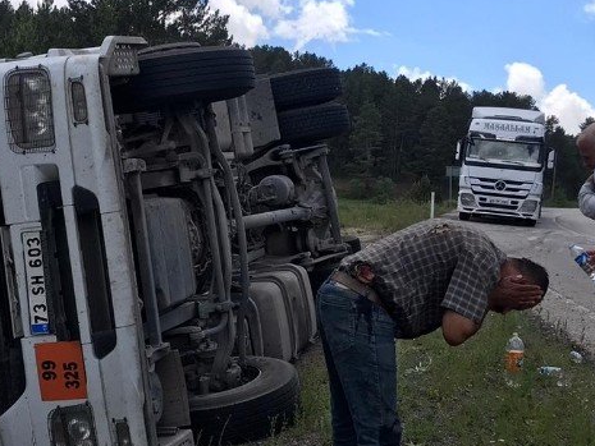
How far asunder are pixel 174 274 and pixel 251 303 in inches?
41.9

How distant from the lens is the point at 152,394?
4.31 meters

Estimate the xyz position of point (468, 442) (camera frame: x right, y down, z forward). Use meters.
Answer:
(0.84, 1.08, 4.73)

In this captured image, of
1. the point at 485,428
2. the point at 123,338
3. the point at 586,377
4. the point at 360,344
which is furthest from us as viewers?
the point at 586,377

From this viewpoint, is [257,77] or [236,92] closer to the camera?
[236,92]

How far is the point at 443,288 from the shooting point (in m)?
3.38

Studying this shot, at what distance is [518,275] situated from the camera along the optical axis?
334cm

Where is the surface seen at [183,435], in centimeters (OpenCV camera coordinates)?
(-54, 101, 445)

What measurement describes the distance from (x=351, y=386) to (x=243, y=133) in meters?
3.90

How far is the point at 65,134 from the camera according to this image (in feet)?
13.5

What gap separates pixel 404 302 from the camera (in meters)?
3.32

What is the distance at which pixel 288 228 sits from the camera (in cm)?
764

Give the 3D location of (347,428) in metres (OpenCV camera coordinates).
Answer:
(0.18, 0.78, 3.61)

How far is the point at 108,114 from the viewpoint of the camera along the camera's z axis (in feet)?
13.7

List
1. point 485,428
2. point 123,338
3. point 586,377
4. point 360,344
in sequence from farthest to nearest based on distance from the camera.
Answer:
point 586,377, point 485,428, point 123,338, point 360,344

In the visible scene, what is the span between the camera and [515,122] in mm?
23753

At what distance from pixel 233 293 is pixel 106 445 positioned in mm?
1607

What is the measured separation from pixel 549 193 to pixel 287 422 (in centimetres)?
5578

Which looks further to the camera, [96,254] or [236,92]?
[236,92]

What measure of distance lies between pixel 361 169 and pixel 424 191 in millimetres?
25717

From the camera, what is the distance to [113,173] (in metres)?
4.14

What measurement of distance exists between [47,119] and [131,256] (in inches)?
28.4
